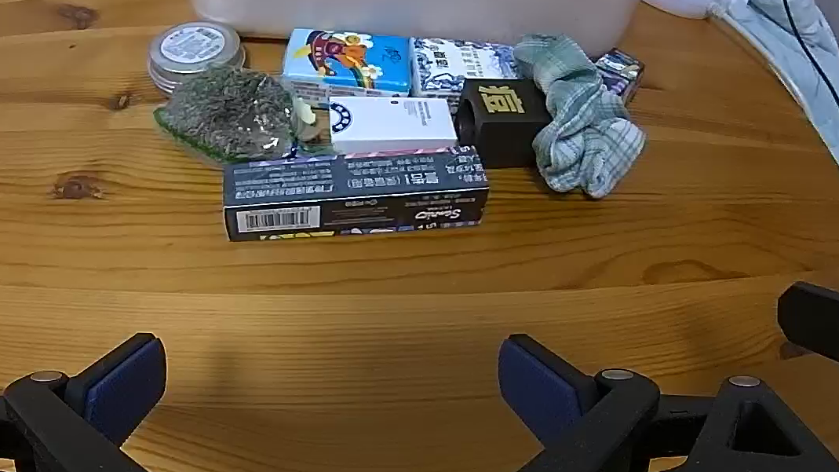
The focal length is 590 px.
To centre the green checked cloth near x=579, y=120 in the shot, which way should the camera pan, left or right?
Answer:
Right.
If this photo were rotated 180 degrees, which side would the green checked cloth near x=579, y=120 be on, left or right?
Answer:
Left.
